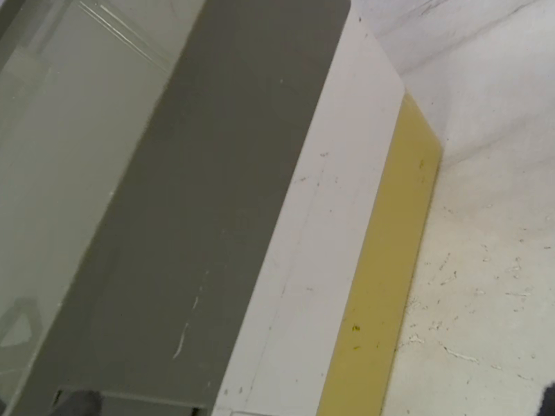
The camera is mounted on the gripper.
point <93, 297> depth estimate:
13 cm
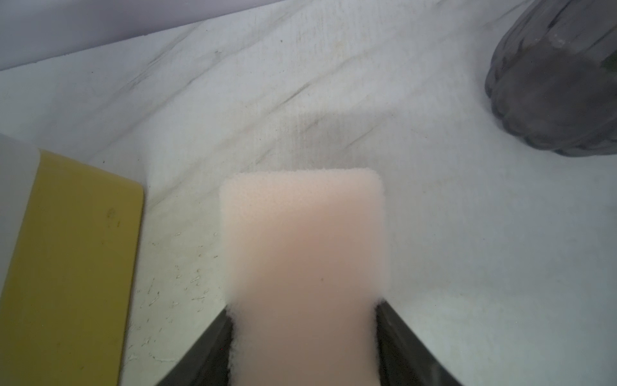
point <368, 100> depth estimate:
19 cm
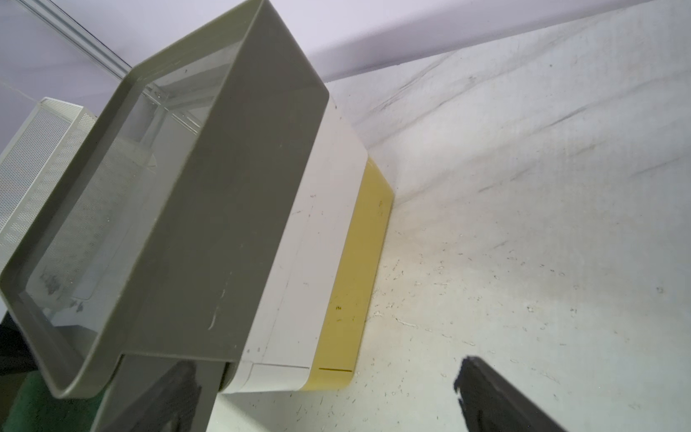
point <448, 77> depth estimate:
35 cm
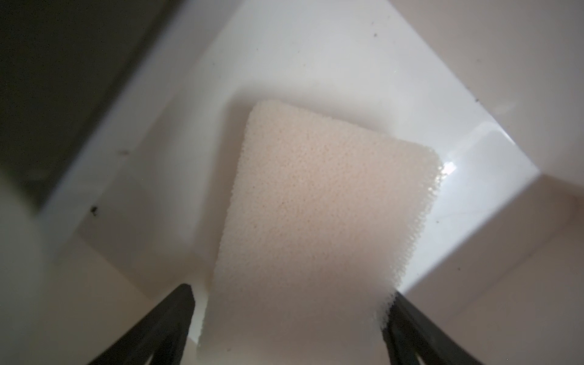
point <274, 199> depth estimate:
8 cm
